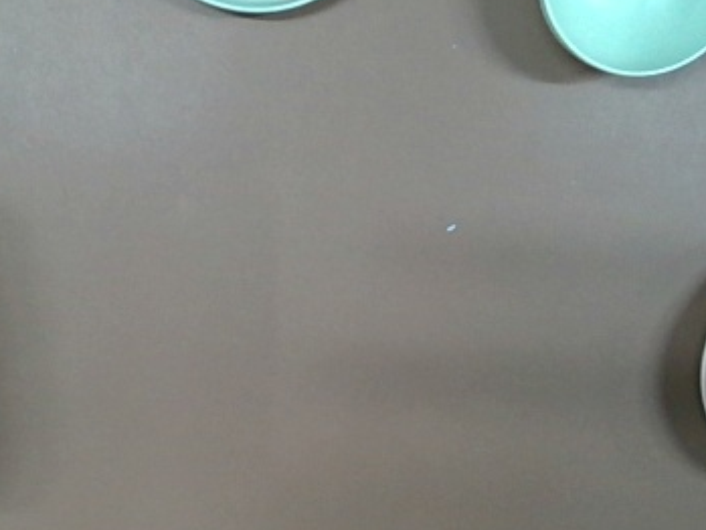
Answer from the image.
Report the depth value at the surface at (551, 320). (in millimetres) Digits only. 624
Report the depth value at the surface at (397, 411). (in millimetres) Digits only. 626
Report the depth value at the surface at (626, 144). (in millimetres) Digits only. 607
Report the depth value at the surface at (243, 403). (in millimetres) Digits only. 615
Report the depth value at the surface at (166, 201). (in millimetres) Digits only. 586
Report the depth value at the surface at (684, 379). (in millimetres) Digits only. 639
